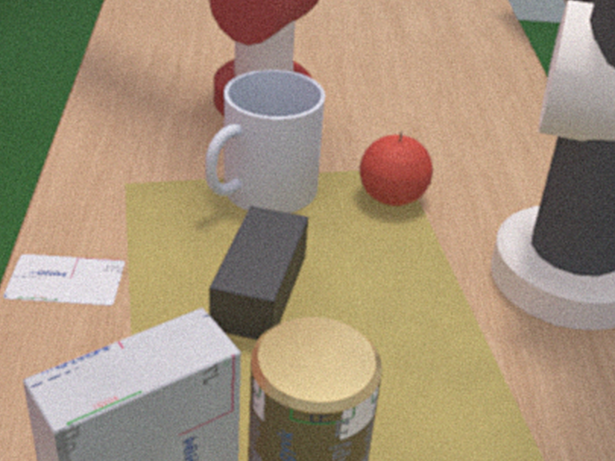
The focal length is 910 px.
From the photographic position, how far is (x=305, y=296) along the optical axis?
721 millimetres

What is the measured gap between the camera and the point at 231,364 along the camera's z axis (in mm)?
428

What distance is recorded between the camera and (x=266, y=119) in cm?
74.6

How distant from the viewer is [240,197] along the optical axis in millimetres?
804

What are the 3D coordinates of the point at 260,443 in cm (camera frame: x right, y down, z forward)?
(-2.7, 12.3, 52.6)

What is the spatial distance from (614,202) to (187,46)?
567 mm

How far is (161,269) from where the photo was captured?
73.6 centimetres

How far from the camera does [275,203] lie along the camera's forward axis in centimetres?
79.8

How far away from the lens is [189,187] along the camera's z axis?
83.0 centimetres

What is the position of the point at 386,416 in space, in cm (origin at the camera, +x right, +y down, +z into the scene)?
(5.3, 12.7, 62.8)

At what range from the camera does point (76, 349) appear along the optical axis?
2.163 ft

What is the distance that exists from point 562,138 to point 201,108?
408mm

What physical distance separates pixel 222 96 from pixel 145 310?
0.297 m
